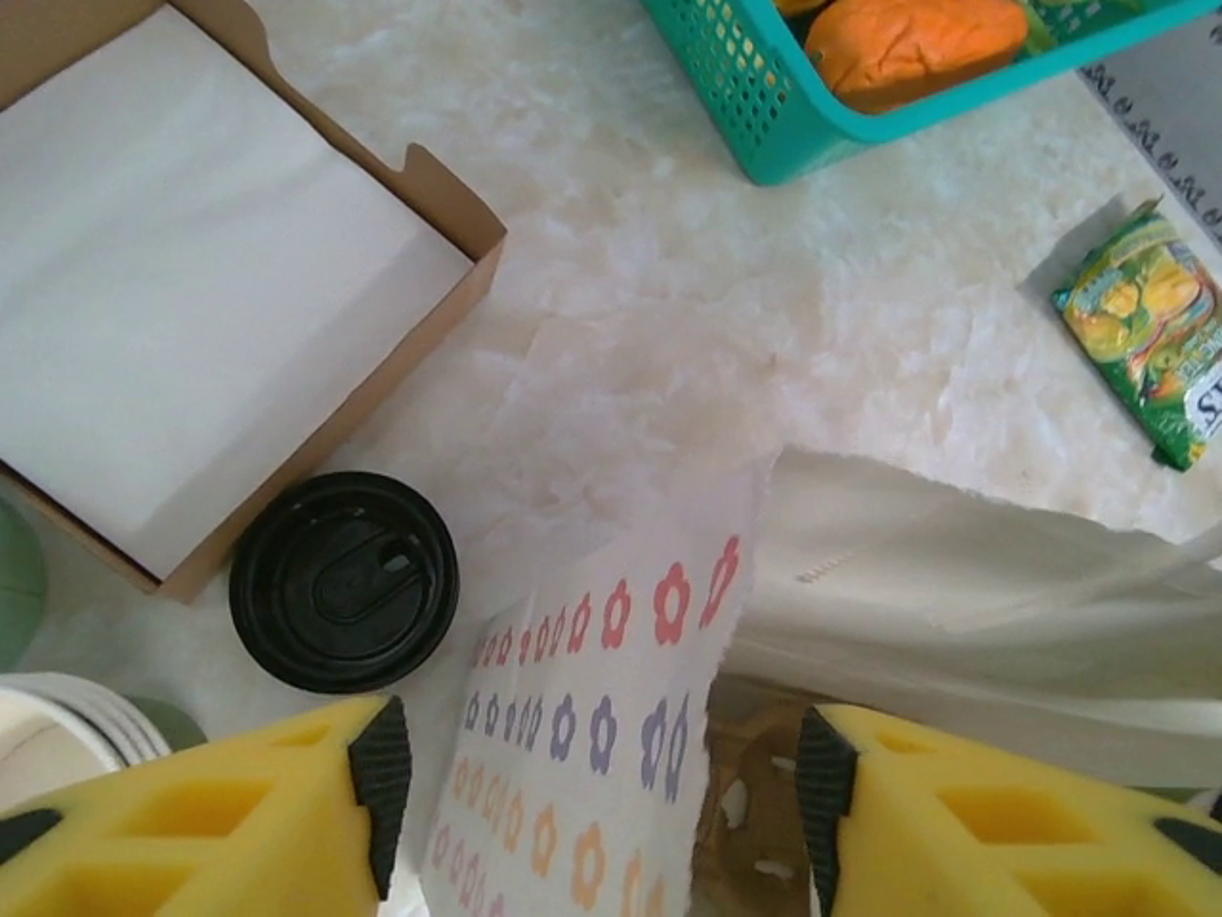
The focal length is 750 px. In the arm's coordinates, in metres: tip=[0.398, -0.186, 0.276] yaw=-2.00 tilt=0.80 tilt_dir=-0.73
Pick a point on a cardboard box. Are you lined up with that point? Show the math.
Cardboard box: at (48, 37)
Where the gripper would land if it went straight down: (430, 705)
Gap right in the picture ~ -0.186 m
Gap up in the picture ~ 0.271 m
Picture right, in the arm's axes = (cos(yaw), sin(yaw)) = (cos(-2.00), sin(-2.00)) = (-0.416, -0.909)
Picture up, in the arm's axes = (-sin(yaw), cos(yaw)) = (0.909, -0.416)
Move = gap right * picture right + gap up * picture up = -0.186 * (-0.416, -0.909) + 0.271 * (0.909, -0.416) = (0.324, 0.056) m
Goal = tip + move = (0.398, -0.186) + (0.324, 0.056) = (0.722, -0.130) m
Length of the move = sqrt(0.324**2 + 0.056**2) = 0.329 m
Lined up (within 0.02 m)? 0.329 >= 0.02, so no
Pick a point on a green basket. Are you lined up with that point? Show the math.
Green basket: at (783, 125)
Where the gripper would land if it went straight down: (430, 705)
Gap right in the picture ~ 0.153 m
Gap up in the picture ~ 0.290 m
Picture right, in the arm's axes = (cos(yaw), sin(yaw)) = (cos(-2.00), sin(-2.00)) = (-0.416, -0.909)
Picture up, in the arm's axes = (-sin(yaw), cos(yaw)) = (0.909, -0.416)
Move = gap right * picture right + gap up * picture up = 0.153 * (-0.416, -0.909) + 0.290 * (0.909, -0.416) = (0.200, -0.260) m
Goal = tip + move = (0.398, -0.186) + (0.200, -0.260) = (0.598, -0.446) m
Length of the move = sqrt(0.200**2 + (-0.260)**2) = 0.328 m
Lined up (within 0.02 m)? 0.328 >= 0.02, so no
